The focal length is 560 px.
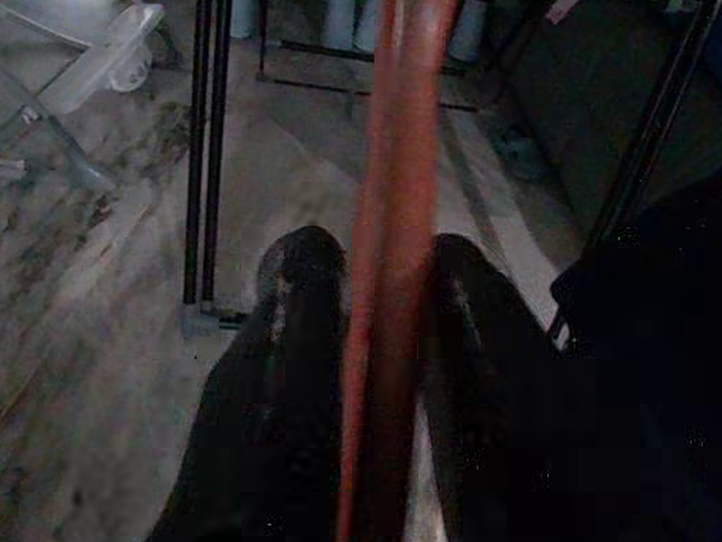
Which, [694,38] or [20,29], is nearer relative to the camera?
[694,38]

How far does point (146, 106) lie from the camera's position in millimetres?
1056

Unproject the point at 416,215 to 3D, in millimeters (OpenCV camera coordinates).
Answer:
(8, -8, 82)

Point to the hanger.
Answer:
(394,193)

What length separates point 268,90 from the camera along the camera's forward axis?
1.150 meters

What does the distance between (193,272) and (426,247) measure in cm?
68.9

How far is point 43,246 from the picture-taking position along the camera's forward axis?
2.761 ft

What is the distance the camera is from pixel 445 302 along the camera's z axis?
7.7 cm

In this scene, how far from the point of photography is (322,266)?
7.8cm

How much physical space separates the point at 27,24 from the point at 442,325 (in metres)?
1.359

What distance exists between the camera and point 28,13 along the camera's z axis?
45.01 inches

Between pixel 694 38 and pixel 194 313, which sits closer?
pixel 694 38

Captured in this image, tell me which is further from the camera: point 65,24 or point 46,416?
point 65,24

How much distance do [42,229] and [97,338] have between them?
0.225 metres

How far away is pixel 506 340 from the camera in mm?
70

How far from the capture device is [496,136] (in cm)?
120.5

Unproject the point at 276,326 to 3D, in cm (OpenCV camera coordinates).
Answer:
(-1.0, 0.7, 6.9)

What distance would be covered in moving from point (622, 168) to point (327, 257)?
0.738m
